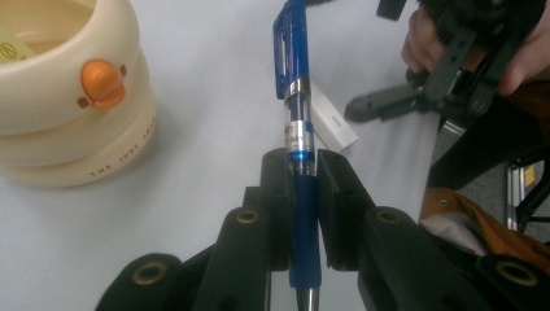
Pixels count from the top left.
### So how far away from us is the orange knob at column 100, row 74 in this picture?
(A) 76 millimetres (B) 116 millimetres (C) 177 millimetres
B

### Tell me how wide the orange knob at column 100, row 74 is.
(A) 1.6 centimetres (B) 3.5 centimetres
A

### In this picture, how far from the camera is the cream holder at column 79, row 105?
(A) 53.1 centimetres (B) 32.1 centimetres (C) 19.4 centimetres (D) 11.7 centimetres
D

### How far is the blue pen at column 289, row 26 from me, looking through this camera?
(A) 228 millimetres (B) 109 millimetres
B

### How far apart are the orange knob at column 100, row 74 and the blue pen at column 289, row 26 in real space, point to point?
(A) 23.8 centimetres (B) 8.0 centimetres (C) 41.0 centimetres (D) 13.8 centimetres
B

